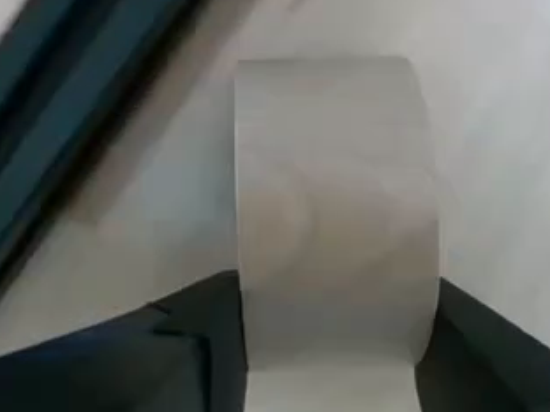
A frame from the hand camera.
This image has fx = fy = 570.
Euclidean the plain light wood block located at <332, 226>–the point at <418, 375>	1.2 in
the plain light wood block located at <332, 226> depth value	3.4 in
measured depth of the point at <101, 157>	4.2 in
